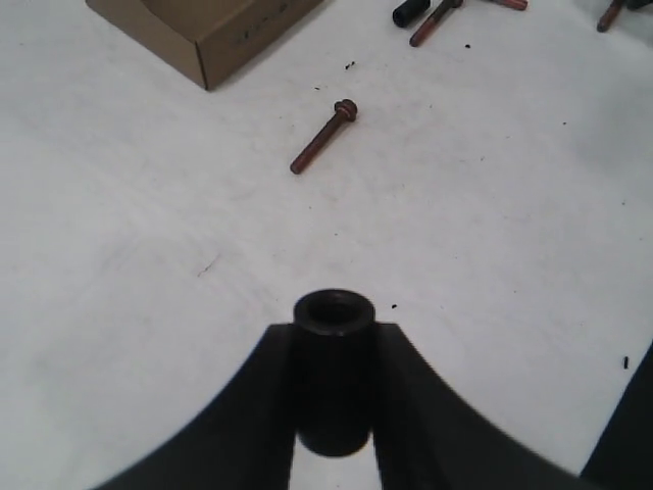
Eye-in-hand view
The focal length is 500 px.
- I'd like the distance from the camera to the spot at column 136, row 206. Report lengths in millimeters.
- The depth is 366 mm.
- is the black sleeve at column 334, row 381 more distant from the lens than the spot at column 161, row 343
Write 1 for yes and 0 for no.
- 0
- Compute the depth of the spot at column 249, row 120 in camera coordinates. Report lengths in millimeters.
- That's 406 mm.
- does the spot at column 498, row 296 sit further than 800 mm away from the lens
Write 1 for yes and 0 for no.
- 0
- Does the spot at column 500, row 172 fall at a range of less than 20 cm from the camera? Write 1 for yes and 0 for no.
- 0
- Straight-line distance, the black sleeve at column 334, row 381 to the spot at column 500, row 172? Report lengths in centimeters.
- It's about 32.7 cm.
